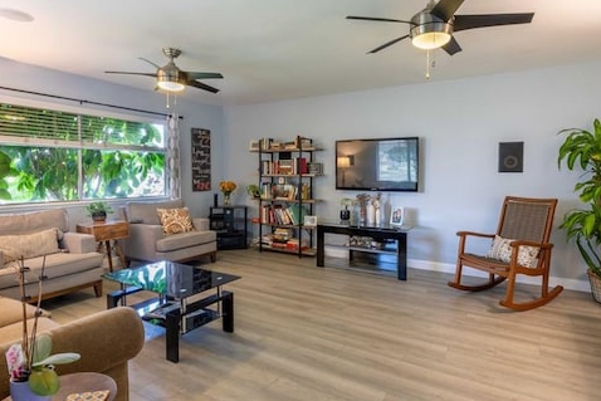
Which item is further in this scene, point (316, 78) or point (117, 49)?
point (316, 78)

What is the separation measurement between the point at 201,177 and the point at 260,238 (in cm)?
147

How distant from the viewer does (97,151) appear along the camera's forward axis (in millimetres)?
4834

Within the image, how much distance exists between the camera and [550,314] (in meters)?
2.97

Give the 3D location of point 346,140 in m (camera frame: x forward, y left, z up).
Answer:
(5.05, -0.69, 0.88)

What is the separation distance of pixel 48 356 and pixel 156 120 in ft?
15.4

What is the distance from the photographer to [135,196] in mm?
5259

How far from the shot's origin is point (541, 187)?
370cm

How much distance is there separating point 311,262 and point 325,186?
3.81 ft

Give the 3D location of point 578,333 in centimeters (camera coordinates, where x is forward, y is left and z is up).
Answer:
(259, -220, -105)

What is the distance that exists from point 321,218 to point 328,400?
11.5 feet

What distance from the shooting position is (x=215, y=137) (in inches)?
247

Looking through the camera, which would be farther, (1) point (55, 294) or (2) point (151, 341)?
(1) point (55, 294)

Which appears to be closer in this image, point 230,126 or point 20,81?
point 20,81

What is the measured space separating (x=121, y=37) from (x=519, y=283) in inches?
186

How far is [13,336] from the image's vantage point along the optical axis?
1978mm

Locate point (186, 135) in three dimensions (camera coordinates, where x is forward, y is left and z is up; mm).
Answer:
(5788, 1783, 1052)

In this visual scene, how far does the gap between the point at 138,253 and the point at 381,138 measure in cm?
343

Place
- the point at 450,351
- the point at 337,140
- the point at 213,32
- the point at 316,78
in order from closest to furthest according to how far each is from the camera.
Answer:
the point at 450,351, the point at 213,32, the point at 316,78, the point at 337,140

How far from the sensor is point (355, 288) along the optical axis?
3.83m

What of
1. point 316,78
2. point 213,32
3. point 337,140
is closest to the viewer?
point 213,32

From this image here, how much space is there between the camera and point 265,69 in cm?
396

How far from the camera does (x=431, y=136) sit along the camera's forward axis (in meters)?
4.36
